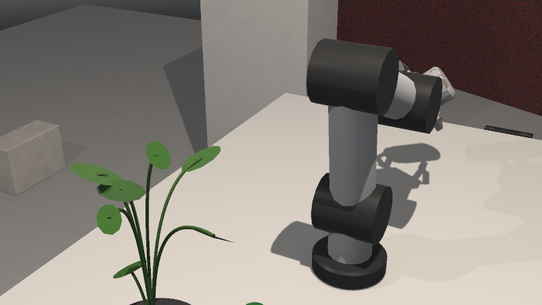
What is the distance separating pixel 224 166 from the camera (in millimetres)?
1526

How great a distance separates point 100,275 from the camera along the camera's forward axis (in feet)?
3.79

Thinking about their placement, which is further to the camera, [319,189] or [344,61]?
[319,189]

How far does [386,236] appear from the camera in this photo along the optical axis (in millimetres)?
1266

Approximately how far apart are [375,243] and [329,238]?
0.279 ft

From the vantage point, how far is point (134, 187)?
0.71 m

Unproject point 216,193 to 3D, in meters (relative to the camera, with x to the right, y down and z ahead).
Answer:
(-0.117, 0.088, 1.414)

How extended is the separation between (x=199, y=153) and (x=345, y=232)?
36.8 cm

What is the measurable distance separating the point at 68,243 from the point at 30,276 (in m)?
1.72

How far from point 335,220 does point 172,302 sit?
31.8cm

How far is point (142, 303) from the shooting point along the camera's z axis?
897 millimetres

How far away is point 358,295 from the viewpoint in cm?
110.5

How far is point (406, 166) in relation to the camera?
5.009ft

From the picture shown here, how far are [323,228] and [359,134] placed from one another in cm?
19.9

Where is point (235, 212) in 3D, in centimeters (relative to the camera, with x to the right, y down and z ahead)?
(-7.3, 12.2, 134.7)

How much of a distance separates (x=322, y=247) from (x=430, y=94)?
1.064 feet

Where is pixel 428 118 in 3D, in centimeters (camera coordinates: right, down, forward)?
(26.6, -5.7, 112.1)

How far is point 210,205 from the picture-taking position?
1371 millimetres

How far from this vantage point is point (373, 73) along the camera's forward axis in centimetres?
92.5
